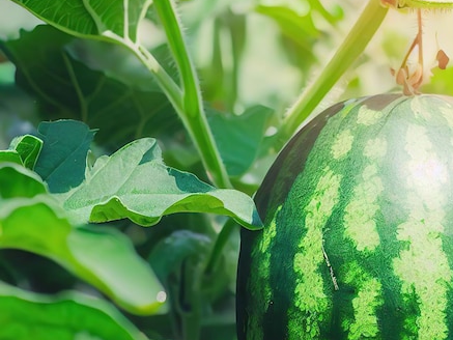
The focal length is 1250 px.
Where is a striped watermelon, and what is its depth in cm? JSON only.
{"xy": [405, 300], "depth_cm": 80.8}
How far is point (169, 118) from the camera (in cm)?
110.1
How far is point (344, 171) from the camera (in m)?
0.840
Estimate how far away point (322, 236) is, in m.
0.828
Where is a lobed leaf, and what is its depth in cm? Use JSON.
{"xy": [148, 190], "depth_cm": 77.1}
